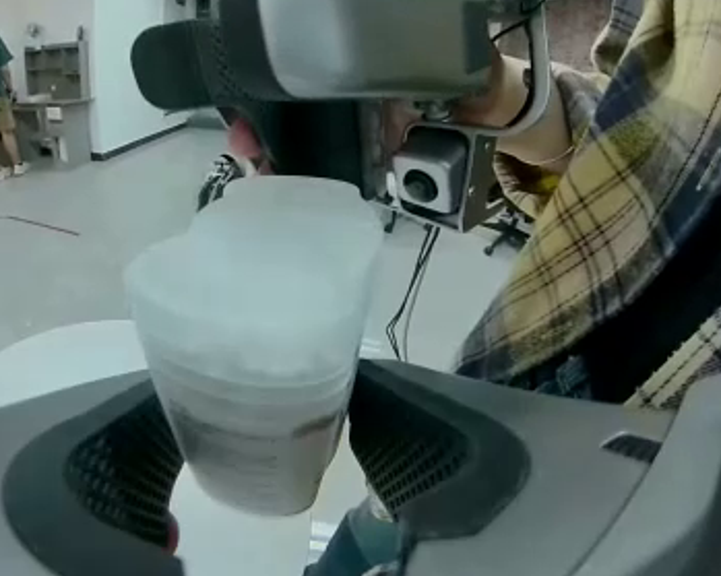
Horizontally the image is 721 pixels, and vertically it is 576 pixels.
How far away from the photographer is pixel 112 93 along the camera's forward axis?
217.6 cm

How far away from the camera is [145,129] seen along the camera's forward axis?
117.92 inches

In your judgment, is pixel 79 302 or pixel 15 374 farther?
pixel 79 302

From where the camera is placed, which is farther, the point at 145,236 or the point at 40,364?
the point at 145,236

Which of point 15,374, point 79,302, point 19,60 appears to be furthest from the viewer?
point 19,60

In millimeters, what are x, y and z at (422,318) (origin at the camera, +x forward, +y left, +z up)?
(1746, -329, -166)

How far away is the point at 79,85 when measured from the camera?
178.7 centimetres

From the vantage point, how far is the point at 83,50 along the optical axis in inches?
64.03

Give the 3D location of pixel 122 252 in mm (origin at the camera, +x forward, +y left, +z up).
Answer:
(1433, 1332, 149)

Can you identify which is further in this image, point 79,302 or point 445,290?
point 445,290

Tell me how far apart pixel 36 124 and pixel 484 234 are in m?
4.625

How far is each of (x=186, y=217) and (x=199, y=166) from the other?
1131mm

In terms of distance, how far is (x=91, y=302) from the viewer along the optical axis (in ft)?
3.679

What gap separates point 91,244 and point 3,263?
0.553m

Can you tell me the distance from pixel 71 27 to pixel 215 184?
8.625ft

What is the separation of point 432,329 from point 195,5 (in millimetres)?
5560

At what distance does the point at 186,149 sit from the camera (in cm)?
299.2

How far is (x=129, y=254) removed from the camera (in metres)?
1.442

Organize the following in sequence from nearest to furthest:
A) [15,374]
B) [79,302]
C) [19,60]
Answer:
[15,374] → [79,302] → [19,60]

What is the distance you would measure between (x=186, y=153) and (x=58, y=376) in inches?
134.85

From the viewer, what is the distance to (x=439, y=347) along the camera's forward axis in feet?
5.273

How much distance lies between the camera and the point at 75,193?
1.731 m

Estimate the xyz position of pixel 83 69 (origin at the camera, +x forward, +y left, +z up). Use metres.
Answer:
(1.725, 2.590, 2.072)
